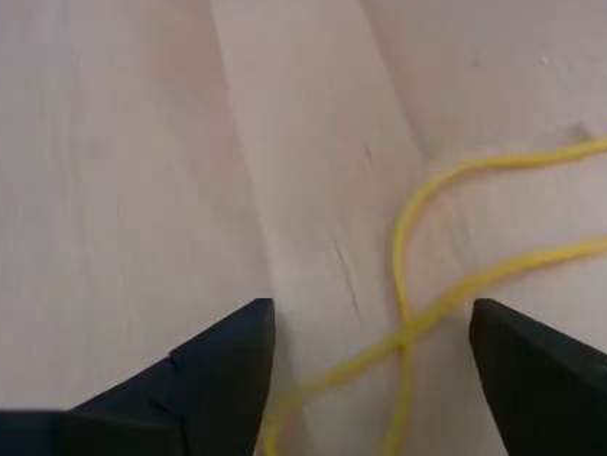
Measured from the camera, the surface at (275, 51) is 144 millimetres away.
Judging by eye, the surface at (127, 5) is 157 millimetres from the camera.
As for the surface at (548, 375) and the surface at (542, 269), the farther away is the surface at (542, 269).
In camera coordinates, the surface at (372, 48) has a depth of 142 millimetres.
The surface at (90, 199) appears at a camera distance of 131 millimetres.
From the surface at (295, 358) to the surface at (275, 51) it is 92 millimetres.
